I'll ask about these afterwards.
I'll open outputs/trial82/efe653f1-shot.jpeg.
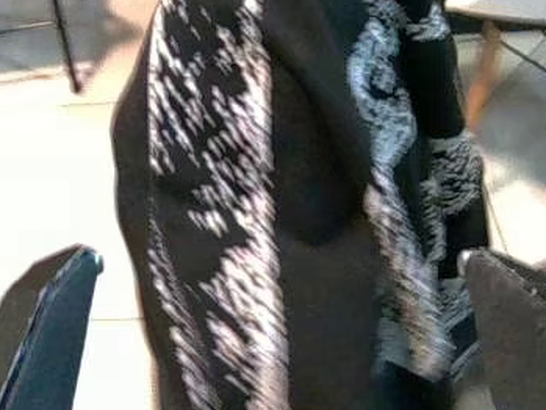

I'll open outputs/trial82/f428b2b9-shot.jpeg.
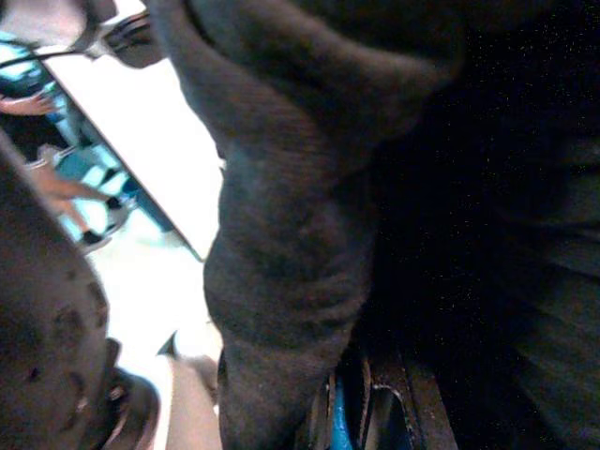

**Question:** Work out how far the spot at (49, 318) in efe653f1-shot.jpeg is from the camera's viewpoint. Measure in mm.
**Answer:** approximately 86 millimeters

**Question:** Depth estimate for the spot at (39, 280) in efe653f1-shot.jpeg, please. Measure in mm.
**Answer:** approximately 93 millimeters

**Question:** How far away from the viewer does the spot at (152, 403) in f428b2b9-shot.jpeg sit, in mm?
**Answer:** approximately 263 millimeters

